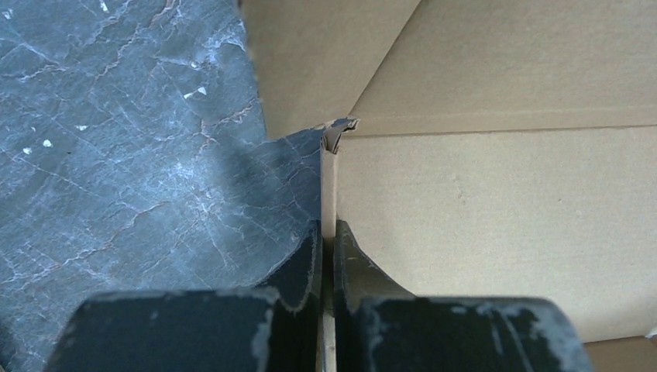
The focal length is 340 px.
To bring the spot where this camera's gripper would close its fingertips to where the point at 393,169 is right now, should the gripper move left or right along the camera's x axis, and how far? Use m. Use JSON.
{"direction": "right", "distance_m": 0.029}

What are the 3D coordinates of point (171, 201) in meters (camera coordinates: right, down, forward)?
(-0.069, 0.006, 0.141)

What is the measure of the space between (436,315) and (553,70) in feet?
0.52

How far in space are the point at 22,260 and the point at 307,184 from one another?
11.8 centimetres

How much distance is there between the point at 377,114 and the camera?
148mm

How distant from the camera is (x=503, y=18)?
140 mm

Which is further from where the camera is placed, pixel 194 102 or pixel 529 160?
pixel 529 160

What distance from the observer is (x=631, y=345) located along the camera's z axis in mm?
201

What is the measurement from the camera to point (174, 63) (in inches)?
5.13

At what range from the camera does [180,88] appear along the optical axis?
133mm

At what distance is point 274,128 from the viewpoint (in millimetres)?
141

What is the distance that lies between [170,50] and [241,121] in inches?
1.46

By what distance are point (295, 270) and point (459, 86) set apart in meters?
0.11

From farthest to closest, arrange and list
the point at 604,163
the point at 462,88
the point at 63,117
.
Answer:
the point at 604,163
the point at 462,88
the point at 63,117

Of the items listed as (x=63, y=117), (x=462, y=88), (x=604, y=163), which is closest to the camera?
(x=63, y=117)

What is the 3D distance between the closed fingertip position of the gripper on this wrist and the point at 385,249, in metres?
0.03

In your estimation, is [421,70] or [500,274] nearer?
[421,70]

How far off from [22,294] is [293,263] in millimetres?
123

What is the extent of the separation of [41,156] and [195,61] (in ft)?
0.23

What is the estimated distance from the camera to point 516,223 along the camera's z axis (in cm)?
17.2

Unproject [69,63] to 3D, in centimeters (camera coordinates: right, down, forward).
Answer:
(-9.8, -4.6, 12.2)

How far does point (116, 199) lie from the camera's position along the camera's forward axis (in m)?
0.14

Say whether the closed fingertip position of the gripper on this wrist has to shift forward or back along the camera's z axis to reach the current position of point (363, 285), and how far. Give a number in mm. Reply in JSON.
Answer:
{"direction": "back", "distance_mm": 70}

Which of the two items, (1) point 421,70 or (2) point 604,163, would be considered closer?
(1) point 421,70

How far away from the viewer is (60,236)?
0.13 m

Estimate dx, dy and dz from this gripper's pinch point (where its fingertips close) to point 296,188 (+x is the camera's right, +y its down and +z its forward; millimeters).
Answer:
(-15, -18, 3)

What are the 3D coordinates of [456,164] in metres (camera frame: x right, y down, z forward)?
(0.058, -0.011, 0.159)
